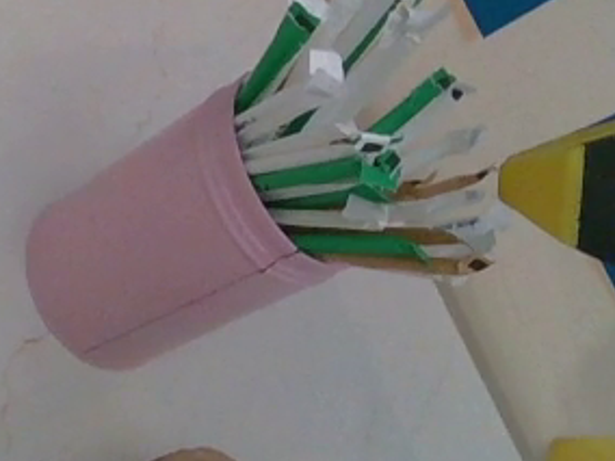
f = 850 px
Question: does pixel [96, 310] sit closer to the lens than pixel [490, 141] does
Yes or no?
Answer: Yes

Question: If I'm looking through this camera, how far away is pixel [349, 317] in m?
Answer: 0.676 metres

Question: is the camera less than 0.2 metres away from pixel [371, 232]
Yes or no?
Answer: No

Question: I'd like the distance from the camera to pixel [460, 230]. Answer in m.
Answer: 0.394 metres

Question: What depth would a depth sensor at the camera report for pixel [414, 245] in m?
Answer: 0.339 metres

Question: What's the camera's distance to pixel [208, 282] in m?
Answer: 0.391 metres

Question: Give the 3D distance separating pixel [371, 232] and pixel [460, 230]. Answer in m.
Answer: 0.061 metres

